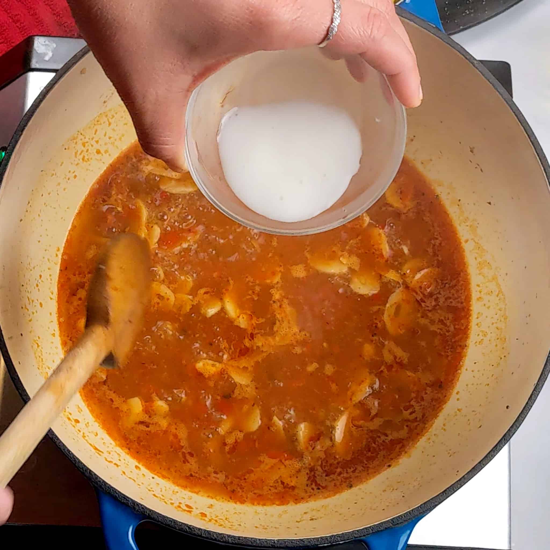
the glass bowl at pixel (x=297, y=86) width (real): 9.5 centimeters
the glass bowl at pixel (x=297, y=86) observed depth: 38.3 centimeters
